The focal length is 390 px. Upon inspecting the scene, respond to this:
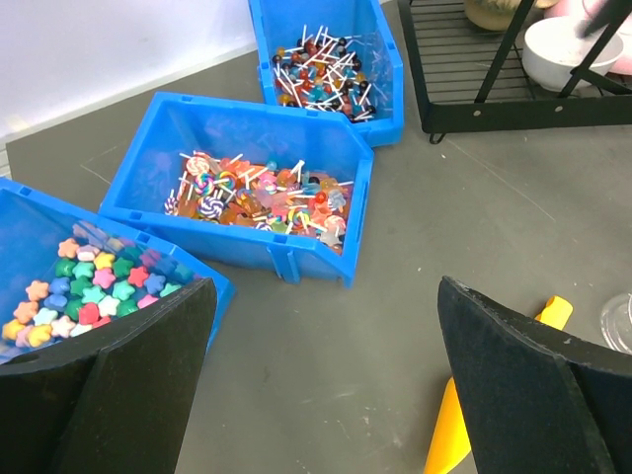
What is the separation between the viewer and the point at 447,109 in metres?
0.447

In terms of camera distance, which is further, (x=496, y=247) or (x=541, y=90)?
(x=541, y=90)

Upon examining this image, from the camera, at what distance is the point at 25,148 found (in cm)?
52.9

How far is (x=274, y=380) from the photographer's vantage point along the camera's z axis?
1.277ft

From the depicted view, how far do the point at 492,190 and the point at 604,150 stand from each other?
164mm

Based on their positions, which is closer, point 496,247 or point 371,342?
point 371,342

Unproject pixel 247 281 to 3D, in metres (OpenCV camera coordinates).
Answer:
(-0.083, 0.050, 0.434)

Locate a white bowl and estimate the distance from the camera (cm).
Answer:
(564, 49), 47.8 cm

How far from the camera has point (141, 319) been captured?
3.94 inches

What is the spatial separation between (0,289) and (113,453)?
428 millimetres

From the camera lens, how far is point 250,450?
1.191 ft

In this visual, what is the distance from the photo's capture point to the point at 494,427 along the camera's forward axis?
0.099 metres

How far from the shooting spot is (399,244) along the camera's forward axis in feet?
1.465

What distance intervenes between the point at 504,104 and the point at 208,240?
0.364 m

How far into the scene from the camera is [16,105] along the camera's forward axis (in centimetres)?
53.3

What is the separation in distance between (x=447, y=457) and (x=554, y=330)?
0.864 ft

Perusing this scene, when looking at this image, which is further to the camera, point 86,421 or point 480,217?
point 480,217

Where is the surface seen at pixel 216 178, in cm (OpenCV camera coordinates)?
(-12.4, -7.1, 46.0)
